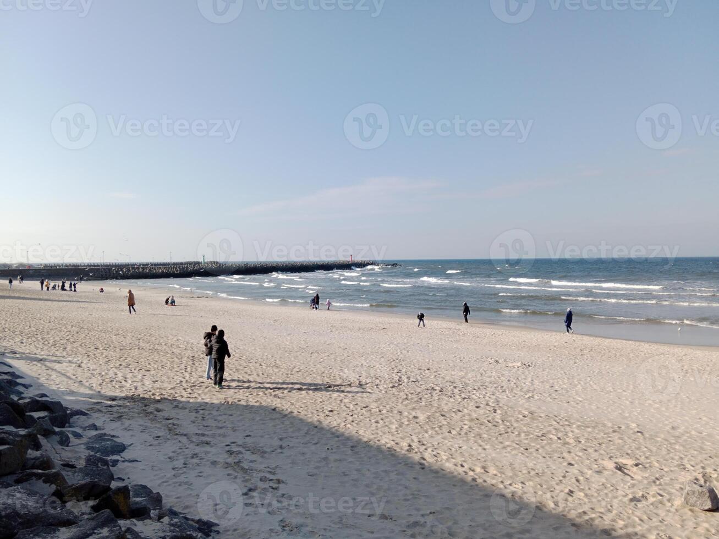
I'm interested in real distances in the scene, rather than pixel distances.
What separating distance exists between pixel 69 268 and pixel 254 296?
163ft

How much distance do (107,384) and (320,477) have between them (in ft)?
20.7

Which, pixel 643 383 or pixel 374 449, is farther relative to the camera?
pixel 643 383

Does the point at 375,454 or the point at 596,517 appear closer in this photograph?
the point at 596,517

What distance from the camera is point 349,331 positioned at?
20828mm

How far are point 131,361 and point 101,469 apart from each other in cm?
819

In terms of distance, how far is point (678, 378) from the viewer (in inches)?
501

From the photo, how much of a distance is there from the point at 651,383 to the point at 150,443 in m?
12.4

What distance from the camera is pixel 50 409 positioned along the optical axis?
670 cm

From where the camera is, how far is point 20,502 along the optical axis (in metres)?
3.67

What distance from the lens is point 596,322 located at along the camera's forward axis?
88.4 ft

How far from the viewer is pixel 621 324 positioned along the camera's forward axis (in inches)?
1016

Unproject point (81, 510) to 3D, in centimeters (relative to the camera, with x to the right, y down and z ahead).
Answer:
(-254, 220, 406)

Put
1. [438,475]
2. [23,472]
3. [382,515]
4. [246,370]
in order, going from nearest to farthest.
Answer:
[23,472], [382,515], [438,475], [246,370]

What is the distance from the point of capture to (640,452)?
7.25 m

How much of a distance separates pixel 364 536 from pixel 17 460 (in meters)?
3.51

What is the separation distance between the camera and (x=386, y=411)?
878 centimetres

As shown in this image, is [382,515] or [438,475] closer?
[382,515]

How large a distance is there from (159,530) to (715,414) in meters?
10.9

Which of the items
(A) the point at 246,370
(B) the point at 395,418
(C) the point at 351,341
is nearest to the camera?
(B) the point at 395,418

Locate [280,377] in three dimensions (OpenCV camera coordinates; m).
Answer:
(-2.00, 2.72, 11.18)

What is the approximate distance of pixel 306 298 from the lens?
43344 millimetres

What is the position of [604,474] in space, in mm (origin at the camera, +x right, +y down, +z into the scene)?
(3517, 2944, 6375)
